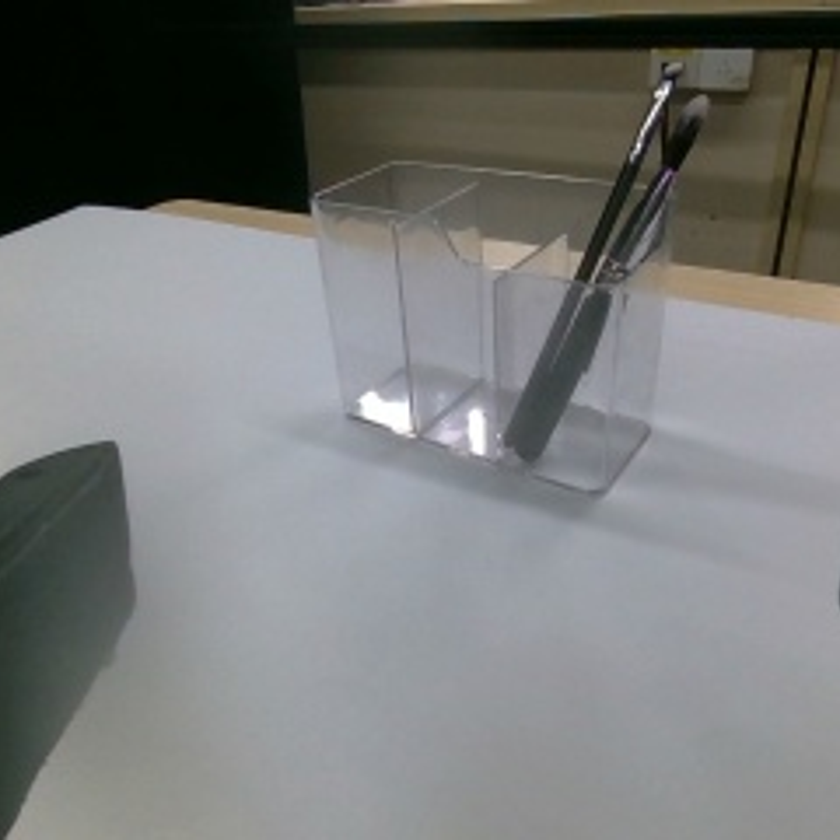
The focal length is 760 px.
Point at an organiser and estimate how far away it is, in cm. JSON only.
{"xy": [421, 334], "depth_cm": 29.3}
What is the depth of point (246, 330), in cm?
43.3
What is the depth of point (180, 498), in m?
0.305
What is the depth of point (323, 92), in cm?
173.0
